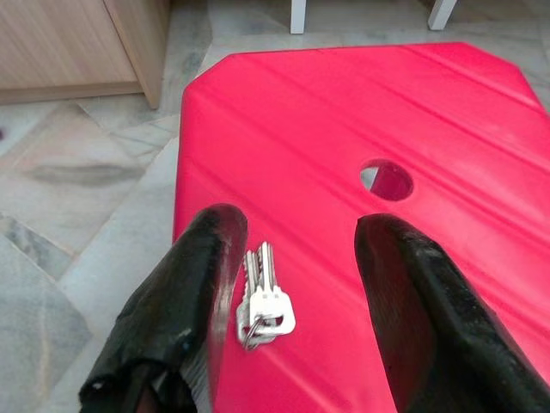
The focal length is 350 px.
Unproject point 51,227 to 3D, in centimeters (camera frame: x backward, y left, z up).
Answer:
(-69.6, 44.8, -5.7)

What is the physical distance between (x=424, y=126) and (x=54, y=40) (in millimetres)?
717

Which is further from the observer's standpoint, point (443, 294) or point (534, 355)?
point (534, 355)

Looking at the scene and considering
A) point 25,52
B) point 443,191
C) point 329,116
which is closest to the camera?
point 443,191

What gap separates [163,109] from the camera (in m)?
0.844

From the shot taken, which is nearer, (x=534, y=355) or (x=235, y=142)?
(x=534, y=355)

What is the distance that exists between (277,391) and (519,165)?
0.683 feet

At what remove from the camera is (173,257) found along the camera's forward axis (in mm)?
66

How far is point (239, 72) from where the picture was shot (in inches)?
10.79

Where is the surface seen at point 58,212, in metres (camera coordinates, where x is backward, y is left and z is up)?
(-0.714, 0.447, -0.026)

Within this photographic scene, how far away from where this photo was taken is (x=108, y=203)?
723 millimetres

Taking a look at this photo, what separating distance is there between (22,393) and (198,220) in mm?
685

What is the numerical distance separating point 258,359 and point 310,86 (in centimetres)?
19.4

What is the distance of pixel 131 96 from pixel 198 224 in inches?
35.33

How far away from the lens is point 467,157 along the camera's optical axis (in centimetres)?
23.1

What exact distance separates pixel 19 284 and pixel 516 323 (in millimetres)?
764

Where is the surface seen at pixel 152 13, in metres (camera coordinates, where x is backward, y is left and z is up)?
(-0.845, 0.295, 0.457)

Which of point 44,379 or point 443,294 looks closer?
point 443,294

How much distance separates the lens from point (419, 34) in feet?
3.148

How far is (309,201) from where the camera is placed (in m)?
0.214

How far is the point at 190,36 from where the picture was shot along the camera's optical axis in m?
0.969

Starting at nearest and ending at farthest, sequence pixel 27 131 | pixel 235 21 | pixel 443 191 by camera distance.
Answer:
pixel 443 191 < pixel 27 131 < pixel 235 21

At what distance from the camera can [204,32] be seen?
976mm
